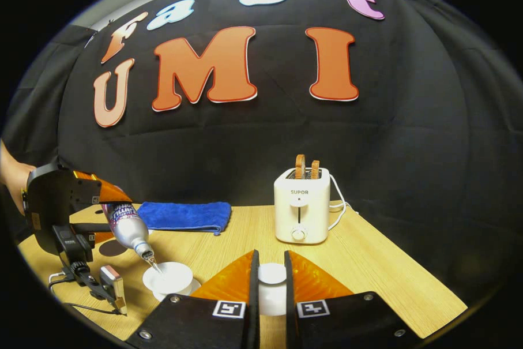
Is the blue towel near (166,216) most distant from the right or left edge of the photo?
Right
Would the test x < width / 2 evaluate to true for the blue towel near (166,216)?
Yes
